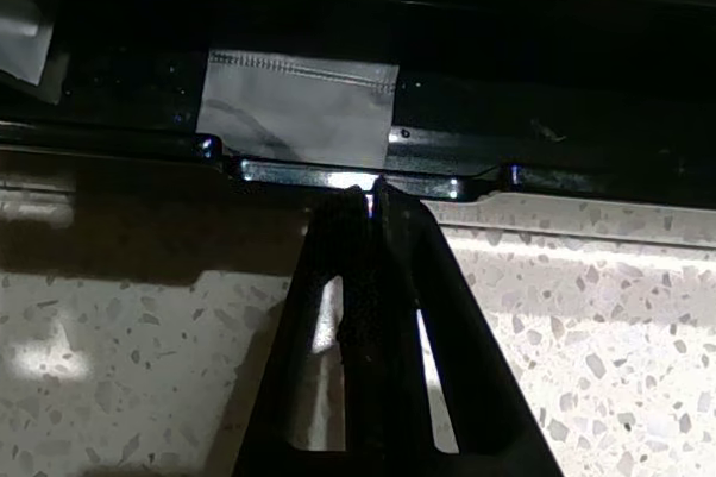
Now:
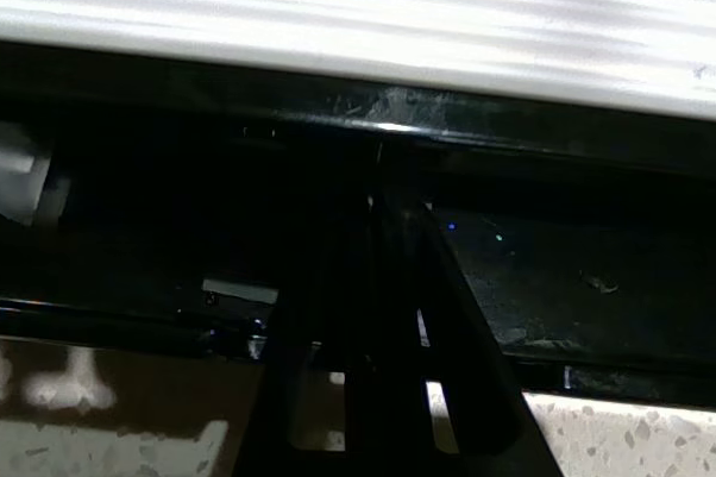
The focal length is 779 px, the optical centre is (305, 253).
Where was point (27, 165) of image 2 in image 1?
[33, 31]
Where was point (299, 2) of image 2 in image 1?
out of view
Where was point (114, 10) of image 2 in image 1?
out of view
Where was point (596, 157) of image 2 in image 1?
out of view
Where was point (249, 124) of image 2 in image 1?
out of view
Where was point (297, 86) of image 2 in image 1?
out of view
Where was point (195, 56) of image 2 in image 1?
out of view
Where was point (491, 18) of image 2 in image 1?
out of view
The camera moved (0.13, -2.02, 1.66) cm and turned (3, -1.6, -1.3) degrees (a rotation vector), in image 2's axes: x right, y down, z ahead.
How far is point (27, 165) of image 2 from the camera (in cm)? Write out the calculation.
Same point in image 1: (33, 31)
Lens distortion: small
Corrected for the turn = (33, 31) rotated by (-3, 1.6, 1.3) degrees = (65, 71)
Parallax in y = 71 − 165 = -94 px
Pixels from centre = 71 − 253 = -182 px
Depth = (focal length × move down − pixels from centre × move ahead) ÷ parallax = (779 × (-2.02) − (-182) × 1.66) ÷ (-94) = (-1573.58 − (-302.12)) ÷ (-94) = -1271.46 ÷ (-94) = 13.5 cm
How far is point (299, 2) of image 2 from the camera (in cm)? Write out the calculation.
Same point in image 1: out of view, so can't triangulate
Depth by eye ≈ 9.5 cm
